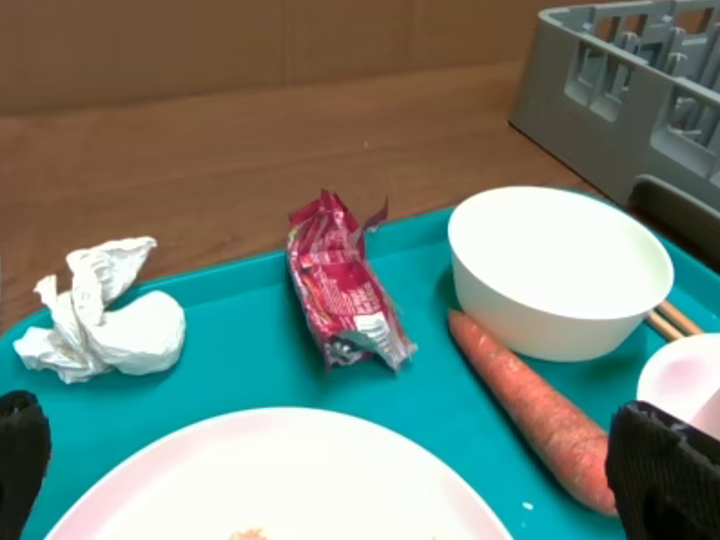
<question>Which way should the tray at (249, 366) be pushed to move it toward the middle of the photo, right or left?</question>
<answer>Right</answer>
<question>Which side edge of the image is the bowl at (564, 270) not close to, left or right?</question>
<answer>Left</answer>
